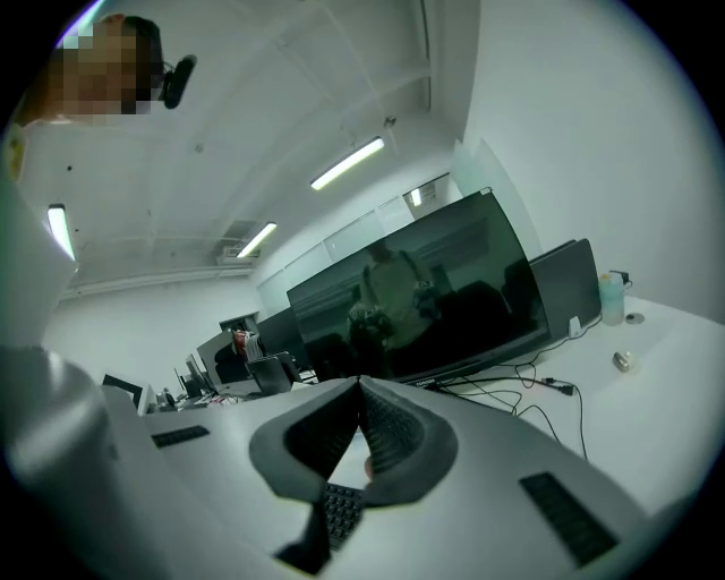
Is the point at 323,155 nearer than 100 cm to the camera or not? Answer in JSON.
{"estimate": false}
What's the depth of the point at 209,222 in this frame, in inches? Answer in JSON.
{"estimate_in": 98.4}
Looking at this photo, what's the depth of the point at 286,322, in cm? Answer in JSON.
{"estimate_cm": 95.3}
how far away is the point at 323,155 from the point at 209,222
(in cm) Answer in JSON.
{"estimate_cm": 248.8}
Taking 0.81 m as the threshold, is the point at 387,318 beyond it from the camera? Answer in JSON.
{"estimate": false}
